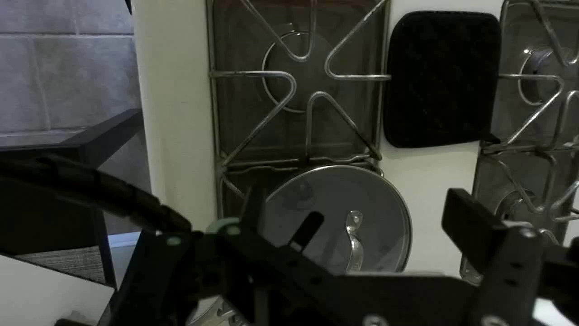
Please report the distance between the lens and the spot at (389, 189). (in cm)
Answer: approx. 38.4cm
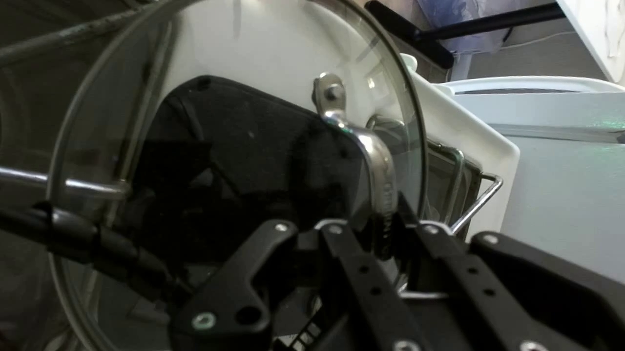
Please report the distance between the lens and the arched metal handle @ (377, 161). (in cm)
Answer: approx. 14.4cm
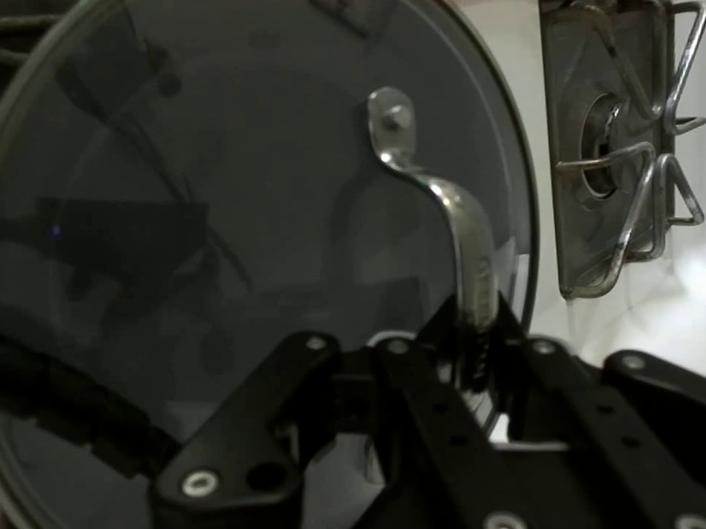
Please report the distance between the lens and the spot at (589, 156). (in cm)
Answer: approx. 42.8cm
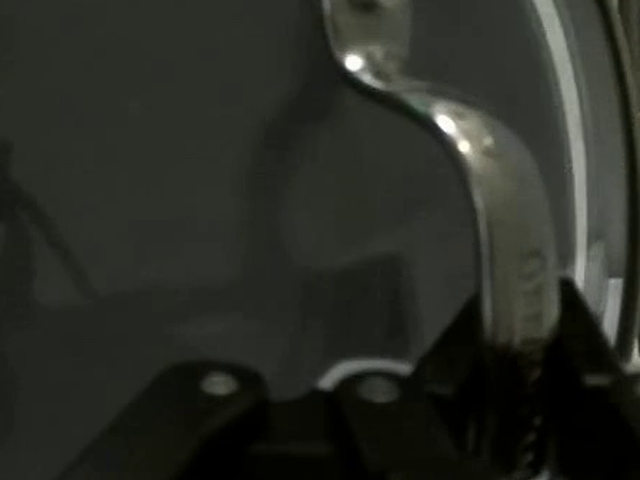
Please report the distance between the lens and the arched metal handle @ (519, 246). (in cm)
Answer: approx. 14.5cm
